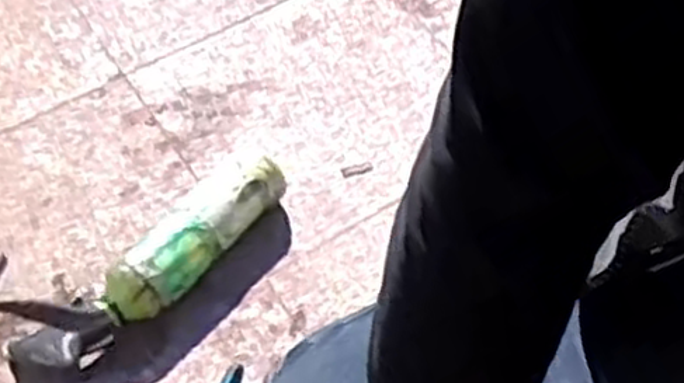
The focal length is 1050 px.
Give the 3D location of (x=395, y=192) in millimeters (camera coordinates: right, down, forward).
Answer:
(53, 1, 1050)

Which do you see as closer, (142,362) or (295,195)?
(142,362)

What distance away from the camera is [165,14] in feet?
3.912

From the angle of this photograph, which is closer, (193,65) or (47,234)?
(47,234)

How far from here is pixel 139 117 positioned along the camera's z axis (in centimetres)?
110.6

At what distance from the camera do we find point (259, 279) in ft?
3.230

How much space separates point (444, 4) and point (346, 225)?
1.097 feet

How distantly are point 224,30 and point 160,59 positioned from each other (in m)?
0.082

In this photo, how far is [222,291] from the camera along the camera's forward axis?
97.1 cm

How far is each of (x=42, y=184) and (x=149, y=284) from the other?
19.6cm

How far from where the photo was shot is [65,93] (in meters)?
1.127

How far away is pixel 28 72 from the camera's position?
1.135m

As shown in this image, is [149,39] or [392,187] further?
[149,39]

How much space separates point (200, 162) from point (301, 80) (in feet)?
0.491

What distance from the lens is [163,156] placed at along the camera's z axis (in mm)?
1081

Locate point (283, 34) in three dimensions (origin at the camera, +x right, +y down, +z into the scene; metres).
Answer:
(-0.066, -0.177, 1.188)

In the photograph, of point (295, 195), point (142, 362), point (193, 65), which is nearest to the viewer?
point (142, 362)

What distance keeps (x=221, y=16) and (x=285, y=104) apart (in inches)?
6.18

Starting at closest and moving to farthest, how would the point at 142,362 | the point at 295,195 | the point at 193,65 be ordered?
the point at 142,362, the point at 295,195, the point at 193,65

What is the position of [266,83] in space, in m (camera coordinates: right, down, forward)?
(-0.080, -0.116, 1.135)

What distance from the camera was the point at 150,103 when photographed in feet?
3.673

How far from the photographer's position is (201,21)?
1.192 m

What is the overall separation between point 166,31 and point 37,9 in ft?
0.478
